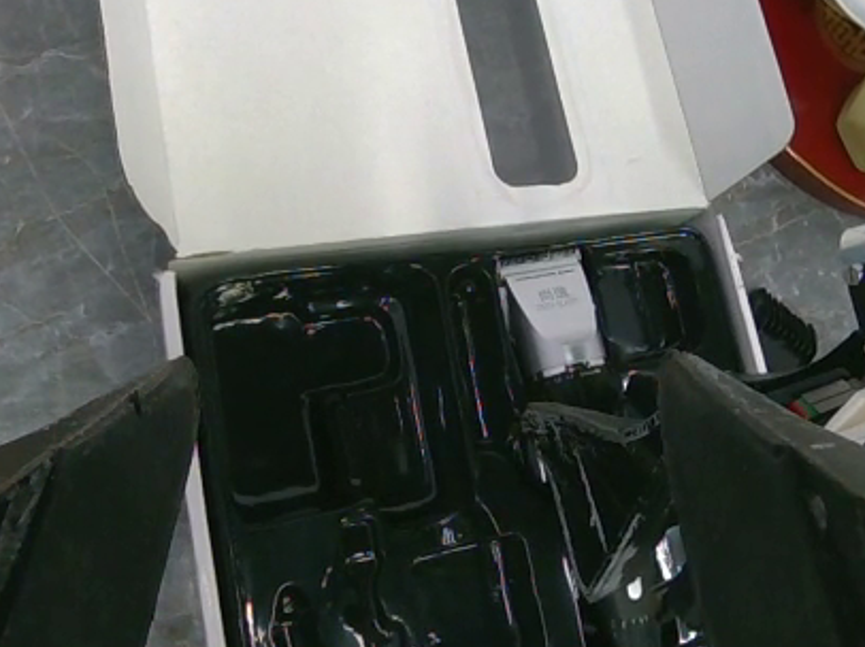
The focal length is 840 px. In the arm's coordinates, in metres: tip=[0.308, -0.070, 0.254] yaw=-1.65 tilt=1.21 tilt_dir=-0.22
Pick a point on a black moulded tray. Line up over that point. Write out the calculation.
Black moulded tray: at (407, 620)
Going straight down, the gripper lands at: (265, 462)
Error right in the image ≈ 0.059 m
Error up in the image ≈ -0.060 m
Image right, in the arm's axes = (cos(yaw), sin(yaw)) = (cos(-1.65), sin(-1.65)) = (-0.079, -0.997)
Image up, in the arm's axes = (-sin(yaw), cos(yaw)) = (0.997, -0.079)
Move = error right × image right + error up × image up = 0.059 × (-0.079, -0.997) + (-0.060) × (0.997, -0.079) = (-0.064, -0.054) m
Target = tip + move = (0.308, -0.070) + (-0.064, -0.054) = (0.244, -0.124) m
Distance to move = √((-0.064)² + (-0.054)²) = 0.084 m
Lined up already (within 0.02 m)? 0.084 ≥ 0.02, so no
